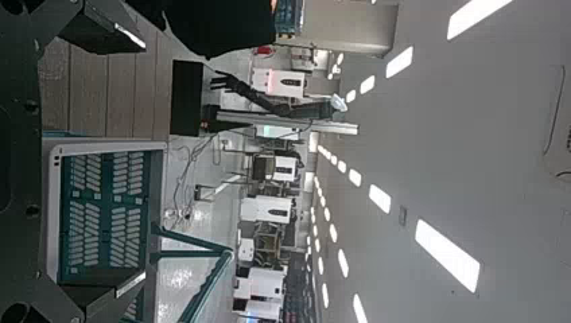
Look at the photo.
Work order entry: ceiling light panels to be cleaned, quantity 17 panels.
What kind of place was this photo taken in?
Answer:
It was taken in a large indoor workspace with a pale ceiling, rows of bright lights and a shiny floor.
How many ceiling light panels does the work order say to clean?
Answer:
The work order says to clean 17 panels.
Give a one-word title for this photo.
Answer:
Workshop
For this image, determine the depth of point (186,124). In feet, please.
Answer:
7.3 feet
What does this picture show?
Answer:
It is a sideways view of a large indoor room with a teal slatted crate or basket in a pale frame, a black robotic arm on an upright post, and a row of white machines under bright ceiling lights.
